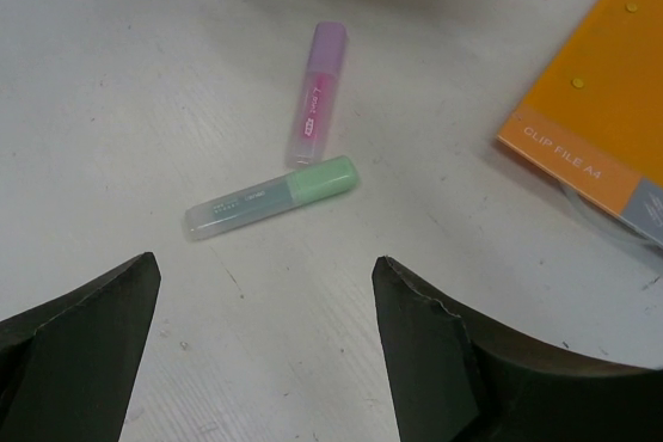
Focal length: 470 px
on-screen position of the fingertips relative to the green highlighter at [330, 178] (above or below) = below
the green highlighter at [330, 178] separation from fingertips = 17.3 cm
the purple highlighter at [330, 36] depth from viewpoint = 34.9 cm
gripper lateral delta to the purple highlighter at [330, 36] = right 3.9 cm
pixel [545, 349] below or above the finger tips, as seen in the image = below
